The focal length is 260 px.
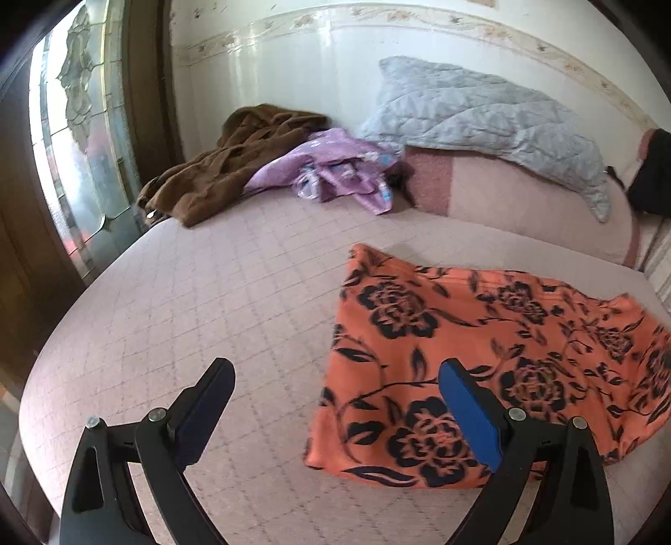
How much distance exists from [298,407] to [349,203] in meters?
0.38

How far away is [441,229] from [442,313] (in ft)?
0.84

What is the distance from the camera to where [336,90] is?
62.4 cm

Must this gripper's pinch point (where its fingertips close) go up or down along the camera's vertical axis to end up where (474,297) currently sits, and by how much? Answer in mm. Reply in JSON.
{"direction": "up", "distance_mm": 24}

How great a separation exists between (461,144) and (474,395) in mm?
471

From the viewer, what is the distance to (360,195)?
436 mm

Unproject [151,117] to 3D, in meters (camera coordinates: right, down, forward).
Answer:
(-0.632, -0.586, 0.565)

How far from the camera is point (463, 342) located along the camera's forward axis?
20.0 centimetres

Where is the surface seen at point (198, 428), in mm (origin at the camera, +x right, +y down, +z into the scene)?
(-47, 48, 69)

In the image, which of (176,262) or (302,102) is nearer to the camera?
(176,262)

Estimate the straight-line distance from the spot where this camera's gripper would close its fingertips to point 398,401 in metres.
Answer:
0.07

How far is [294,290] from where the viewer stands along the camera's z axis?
29.7 cm

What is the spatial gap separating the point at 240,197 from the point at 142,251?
0.23 meters

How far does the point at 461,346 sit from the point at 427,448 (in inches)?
3.68

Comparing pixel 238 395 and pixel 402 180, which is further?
pixel 402 180

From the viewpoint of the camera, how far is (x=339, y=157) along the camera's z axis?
0.40 meters

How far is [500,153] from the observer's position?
37.4 centimetres

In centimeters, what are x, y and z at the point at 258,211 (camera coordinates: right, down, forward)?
(-14.2, -14.2, 45.2)

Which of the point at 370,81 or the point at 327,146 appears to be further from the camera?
the point at 370,81

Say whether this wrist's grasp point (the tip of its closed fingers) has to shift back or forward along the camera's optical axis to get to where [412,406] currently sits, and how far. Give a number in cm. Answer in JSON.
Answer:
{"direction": "forward", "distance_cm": 3.3}

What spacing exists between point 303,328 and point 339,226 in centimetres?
21.7

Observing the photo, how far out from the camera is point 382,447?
142 mm

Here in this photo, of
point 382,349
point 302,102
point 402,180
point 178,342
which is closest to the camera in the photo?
point 382,349

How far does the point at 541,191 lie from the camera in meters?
0.39

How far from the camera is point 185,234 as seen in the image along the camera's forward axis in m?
0.41

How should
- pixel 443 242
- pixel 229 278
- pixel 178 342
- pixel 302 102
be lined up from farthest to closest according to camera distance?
pixel 302 102, pixel 443 242, pixel 229 278, pixel 178 342

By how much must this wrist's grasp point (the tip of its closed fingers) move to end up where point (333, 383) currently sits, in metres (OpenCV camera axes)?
(0.000, 0.033, 0.042)
